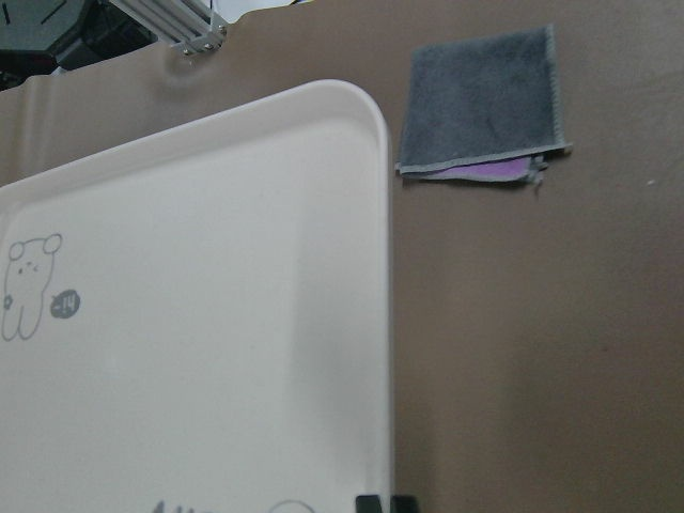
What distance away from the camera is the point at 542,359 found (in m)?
0.355

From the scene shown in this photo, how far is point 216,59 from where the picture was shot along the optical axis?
0.576 metres

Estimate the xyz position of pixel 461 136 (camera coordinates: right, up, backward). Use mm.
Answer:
(96, 97, -404)

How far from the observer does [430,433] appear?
383mm

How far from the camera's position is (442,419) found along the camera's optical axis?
380 mm

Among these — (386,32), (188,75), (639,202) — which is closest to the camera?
(639,202)

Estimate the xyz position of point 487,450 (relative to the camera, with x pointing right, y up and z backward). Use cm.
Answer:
(10.6, -14.3, -36.1)

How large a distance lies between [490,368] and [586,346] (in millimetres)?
68

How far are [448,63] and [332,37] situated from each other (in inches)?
5.55

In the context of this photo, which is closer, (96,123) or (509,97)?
(509,97)

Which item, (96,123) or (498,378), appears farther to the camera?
(96,123)

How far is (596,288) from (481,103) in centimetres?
16.9

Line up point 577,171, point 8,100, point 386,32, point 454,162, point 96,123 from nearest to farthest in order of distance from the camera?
point 577,171 → point 454,162 → point 386,32 → point 96,123 → point 8,100

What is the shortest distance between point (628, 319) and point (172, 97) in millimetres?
537

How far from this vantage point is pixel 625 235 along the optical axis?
1.130 feet

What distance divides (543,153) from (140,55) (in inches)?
21.02

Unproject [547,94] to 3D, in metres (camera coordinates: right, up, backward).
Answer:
(0.157, 0.123, -0.379)

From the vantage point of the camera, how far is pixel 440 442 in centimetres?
37.7

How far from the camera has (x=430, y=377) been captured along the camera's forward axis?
0.391 metres

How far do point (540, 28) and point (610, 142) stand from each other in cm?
10.7

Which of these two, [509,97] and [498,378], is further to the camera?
[509,97]

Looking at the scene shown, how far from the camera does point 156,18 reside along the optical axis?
537 mm

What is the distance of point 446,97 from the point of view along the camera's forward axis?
41.6 centimetres
